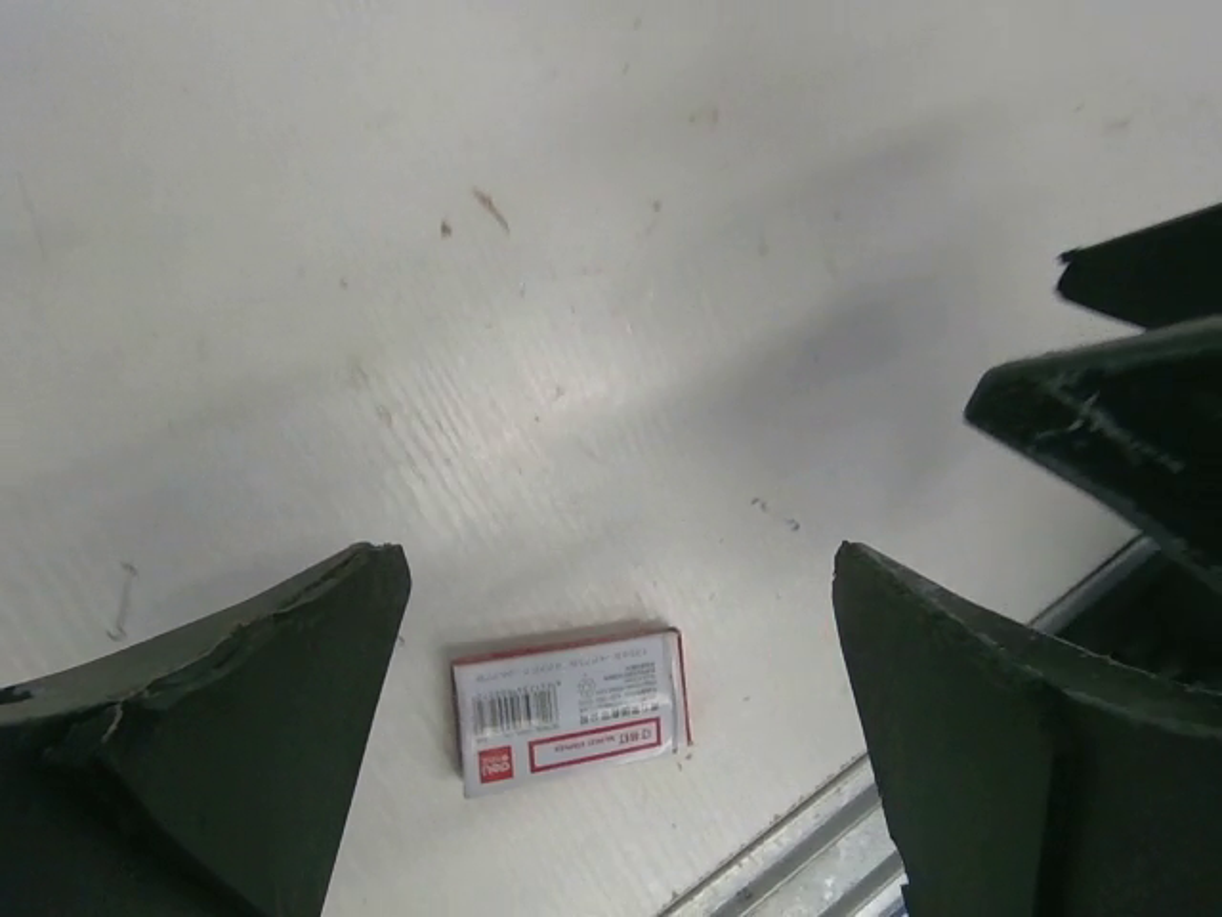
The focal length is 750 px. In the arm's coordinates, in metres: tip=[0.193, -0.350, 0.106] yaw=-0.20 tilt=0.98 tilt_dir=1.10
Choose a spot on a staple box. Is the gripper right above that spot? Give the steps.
Staple box: at (569, 707)
Spot straight below the gripper: (507, 537)
Gap right in the image ≈ 0.018 m
Gap up in the image ≈ -0.052 m
Image right, in the arm's axes = (cos(yaw), sin(yaw)) = (cos(-0.20), sin(-0.20)) = (0.980, -0.199)
Image up, in the arm's axes = (-sin(yaw), cos(yaw)) = (0.199, 0.980)
Move = gap right × image right + gap up × image up = 0.018 × (0.980, -0.199) + (-0.052) × (0.199, 0.980) = (0.007, -0.055) m
Target = tip + move = (0.193, -0.350) + (0.007, -0.055) = (0.200, -0.405) m
Length of the move = √(0.007² + (-0.055)²) = 0.055 m
Lined up (within 0.02 m)? 0.055 ≥ 0.02, so no
